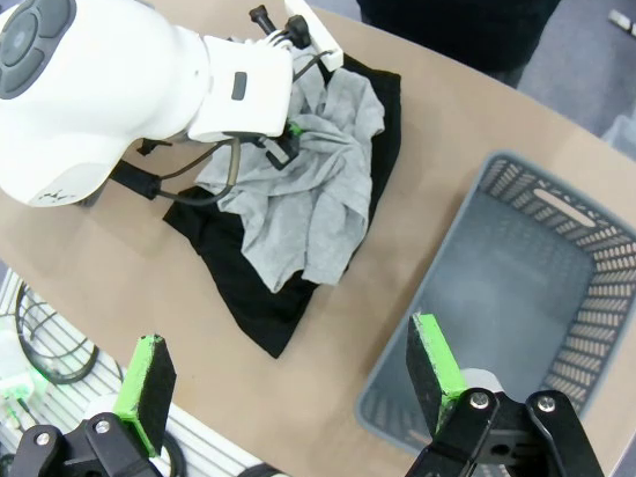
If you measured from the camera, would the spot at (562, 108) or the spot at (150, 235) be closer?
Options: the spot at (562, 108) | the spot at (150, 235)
the spot at (150, 235)
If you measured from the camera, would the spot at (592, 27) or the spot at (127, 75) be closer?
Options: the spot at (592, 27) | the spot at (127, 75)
the spot at (127, 75)
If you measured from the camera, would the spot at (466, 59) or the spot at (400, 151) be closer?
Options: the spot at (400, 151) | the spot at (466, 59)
the spot at (400, 151)
